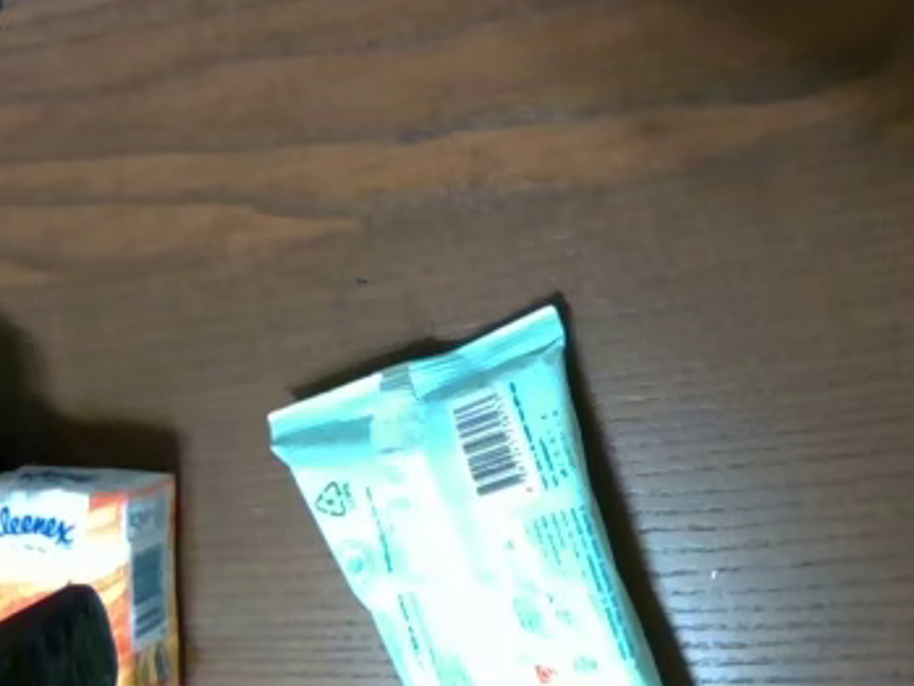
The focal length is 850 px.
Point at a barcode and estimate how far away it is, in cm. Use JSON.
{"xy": [477, 417], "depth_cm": 21.5}
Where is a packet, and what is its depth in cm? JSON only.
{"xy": [433, 454], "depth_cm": 21.5}
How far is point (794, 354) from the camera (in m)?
0.210
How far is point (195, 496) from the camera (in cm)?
25.6
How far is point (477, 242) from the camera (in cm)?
22.7
